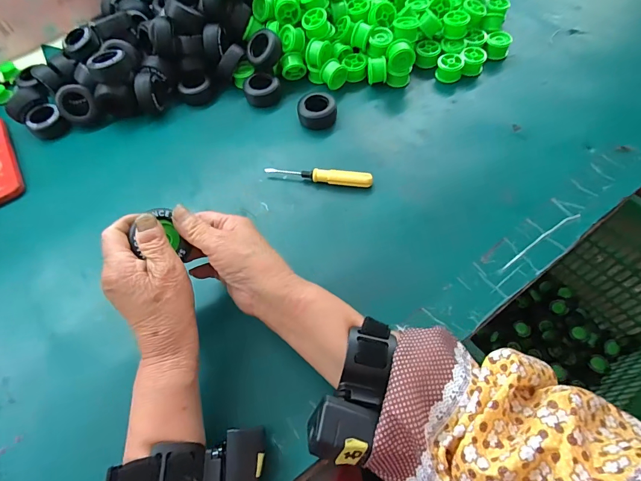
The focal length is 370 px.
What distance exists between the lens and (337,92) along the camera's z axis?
50.6cm

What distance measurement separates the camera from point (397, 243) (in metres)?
0.390

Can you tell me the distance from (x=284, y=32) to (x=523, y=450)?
51.1 cm

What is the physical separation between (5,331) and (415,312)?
1.346 feet

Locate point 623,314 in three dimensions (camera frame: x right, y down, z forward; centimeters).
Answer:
(73.5, 18.0, 89.2)

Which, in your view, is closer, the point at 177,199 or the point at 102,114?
the point at 177,199

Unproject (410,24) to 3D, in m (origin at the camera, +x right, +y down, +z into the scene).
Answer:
(0.118, -0.284, 0.483)

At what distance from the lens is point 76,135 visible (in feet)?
1.640

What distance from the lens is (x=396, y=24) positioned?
0.484 metres

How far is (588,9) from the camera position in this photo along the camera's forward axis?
1.828 feet

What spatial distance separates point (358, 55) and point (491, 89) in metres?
0.186

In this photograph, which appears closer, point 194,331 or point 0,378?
point 194,331

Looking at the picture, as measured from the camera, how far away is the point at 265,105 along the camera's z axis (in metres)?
0.504

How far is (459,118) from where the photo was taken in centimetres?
46.8

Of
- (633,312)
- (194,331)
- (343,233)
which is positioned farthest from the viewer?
(633,312)

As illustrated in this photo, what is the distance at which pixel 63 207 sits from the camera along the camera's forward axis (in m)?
0.441

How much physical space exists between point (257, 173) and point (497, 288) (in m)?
0.294

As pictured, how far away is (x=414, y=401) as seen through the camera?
0.239 metres

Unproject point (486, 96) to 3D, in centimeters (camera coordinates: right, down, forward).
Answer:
(22.0, -19.1, 48.8)

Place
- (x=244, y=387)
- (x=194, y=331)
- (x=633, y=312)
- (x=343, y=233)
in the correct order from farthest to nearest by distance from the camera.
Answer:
(x=633, y=312) > (x=343, y=233) > (x=244, y=387) > (x=194, y=331)

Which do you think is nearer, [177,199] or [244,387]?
[244,387]

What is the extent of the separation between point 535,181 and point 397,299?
0.211 meters

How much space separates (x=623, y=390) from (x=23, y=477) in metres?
1.005
